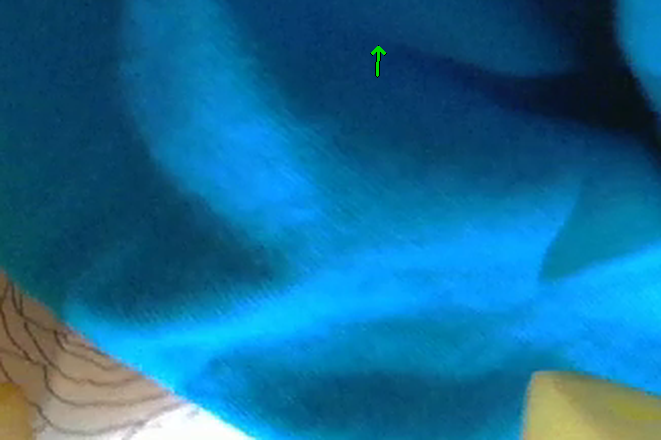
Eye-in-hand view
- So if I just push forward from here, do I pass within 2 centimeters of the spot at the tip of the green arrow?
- no
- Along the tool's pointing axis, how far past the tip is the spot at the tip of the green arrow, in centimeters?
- 1.9 centimeters
